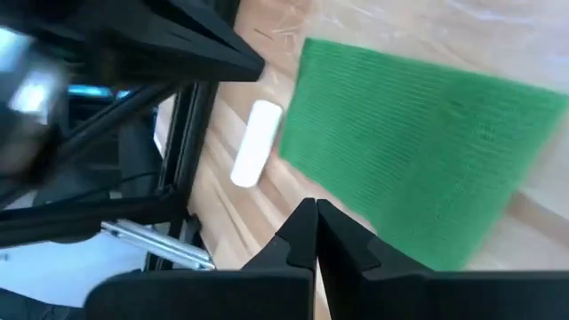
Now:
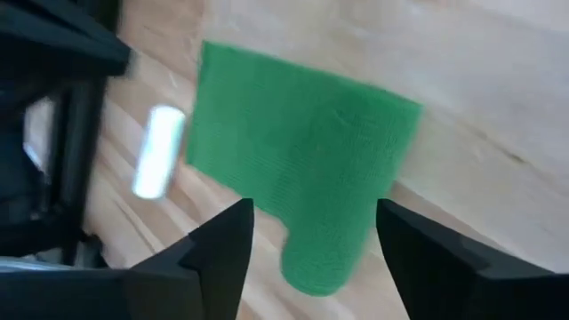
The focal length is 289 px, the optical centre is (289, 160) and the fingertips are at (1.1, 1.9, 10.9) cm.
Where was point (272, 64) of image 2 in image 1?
[376, 57]
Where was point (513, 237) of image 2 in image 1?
out of view
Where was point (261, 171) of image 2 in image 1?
[352, 167]
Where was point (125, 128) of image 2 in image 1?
[229, 123]
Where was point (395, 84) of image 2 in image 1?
[526, 75]
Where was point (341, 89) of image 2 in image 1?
[457, 80]
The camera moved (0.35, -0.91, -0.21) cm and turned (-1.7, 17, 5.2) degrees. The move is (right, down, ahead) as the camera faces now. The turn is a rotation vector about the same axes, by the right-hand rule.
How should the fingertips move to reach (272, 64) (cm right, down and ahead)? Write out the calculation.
Same point in image 1: (376, 57)
Lens distortion: small
With the camera's turn undone = (376, 57) rotated by (1.7, -17, -5.2) degrees = (279, 48)
Shift in y = 48 - 64 = -16 px
Pixels from centre = 48 - 160 = -112 px
Depth = (focal length · move down - pixels from centre · move ahead) / shift = (289 · (-0.91) - (-112) · (-0.21)) / (-16) = (-262.99 - 23.52) / (-16) = -286.51 / (-16) = 17.9 cm
Right of the camera = (x - centre x) · depth / focal length = (272 - 289) · 17.9 / 289 = -1.1 cm
Down from the camera = (y - centre y) · depth / focal length = (64 - 160) · 17.9 / 289 = -5.9 cm
From the fingertips = (right, down, depth) - fingertips = (-1.1, -5.9, 17.9) - (1.1, 1.9, 10.9) = (-2.2, -7.8, 7.0) cm
Between the fingers? no
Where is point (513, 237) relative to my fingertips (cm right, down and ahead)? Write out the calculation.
Same point in image 1: out of view, so can't triangulate
Estimated depth ≈ 13.1 cm
Right of the camera = (x - centre x) · depth / focal length = (513 - 289) · 13.1 / 289 = 10.2 cm
Down from the camera = (y - centre y) · depth / focal length = (237 - 160) · 13.1 / 289 = 3.5 cm
From the fingertips = (right, down, depth) - fingertips = (10.2, 3.5, 13.1) - (1.1, 1.9, 10.9) = (9.1, 1.6, 2.2) cm
Between the fingers? no
